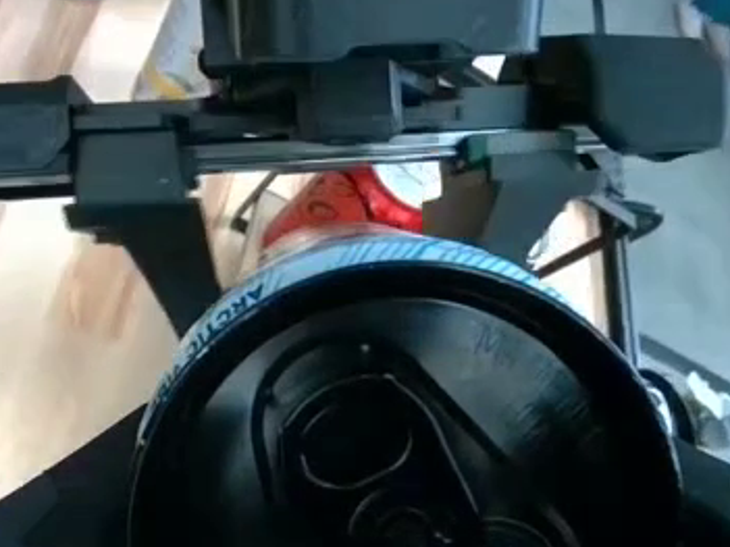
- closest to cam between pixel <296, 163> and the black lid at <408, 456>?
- the black lid at <408, 456>
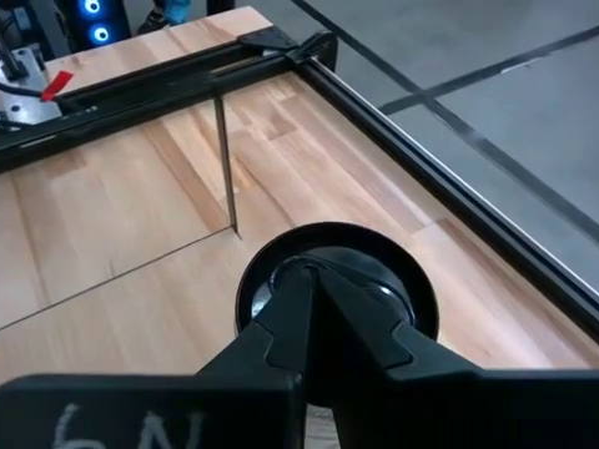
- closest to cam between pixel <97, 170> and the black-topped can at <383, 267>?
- the black-topped can at <383, 267>
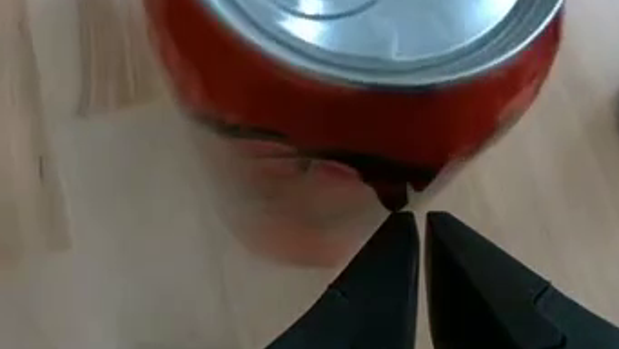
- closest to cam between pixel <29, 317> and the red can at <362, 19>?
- the red can at <362, 19>
